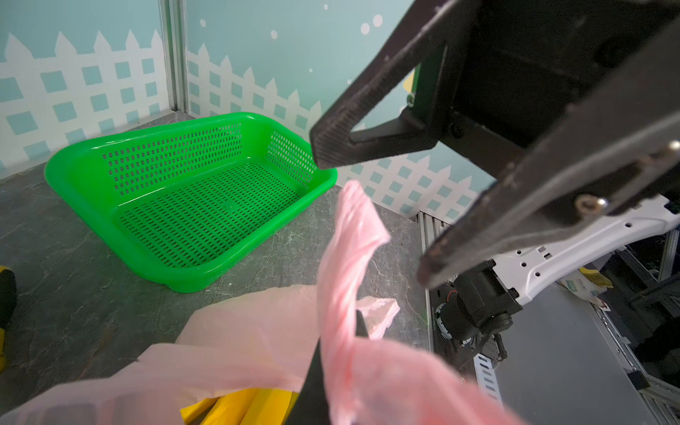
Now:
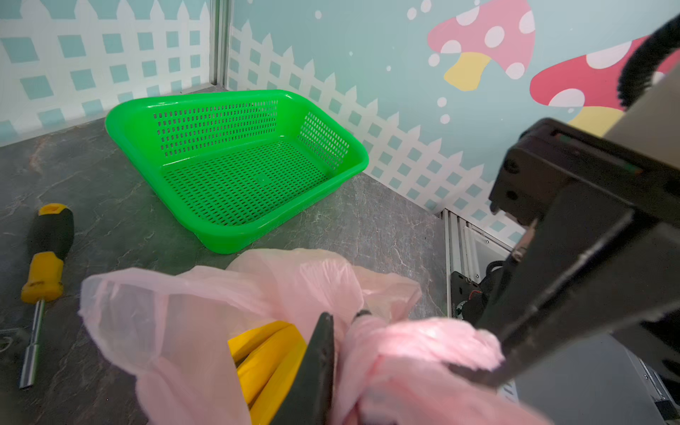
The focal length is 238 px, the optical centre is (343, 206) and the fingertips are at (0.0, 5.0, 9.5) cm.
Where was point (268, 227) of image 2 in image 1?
[238, 257]
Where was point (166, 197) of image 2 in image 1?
[116, 246]
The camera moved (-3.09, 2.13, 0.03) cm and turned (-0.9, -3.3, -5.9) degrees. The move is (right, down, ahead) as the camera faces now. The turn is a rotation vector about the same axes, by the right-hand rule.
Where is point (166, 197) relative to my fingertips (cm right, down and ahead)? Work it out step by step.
Match in image 1: (116, 246)
Lens distortion: small
Corrected for the turn = (116, 246) rotated by (0.9, 3.3, 5.9) degrees = (139, 219)
Parallax in x = 139 − 166 = -27 px
Pixels from centre = 139 − 343 = -204 px
Depth = (focal length × move right − pixels from centre × move ahead) / parallax = (238 × (-3.09) − (-204) × 0.03) / (-27) = (-735.42 − (-6.12)) / (-27) = -729.3 / (-27) = 27.0 cm
Right of the camera = (x − centre x) × depth / focal length = (166 − 343) × 27.0 / 238 = -20.1 cm
Down from the camera = (y − centre y) × depth / focal length = (197 − 206) × 27.0 / 238 = -1.0 cm
From the fingertips = (right, down, depth) − fingertips = (-20.1, -1.0, 27.0) − (0.0, 5.0, 9.5) = (-20.1, -6.0, 17.5) cm
Between the fingers? no
